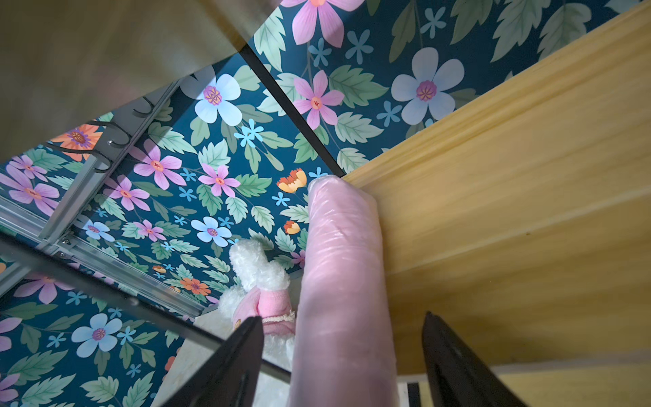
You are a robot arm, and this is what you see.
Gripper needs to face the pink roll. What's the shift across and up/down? left 0.1 centimetres / down 0.7 centimetres
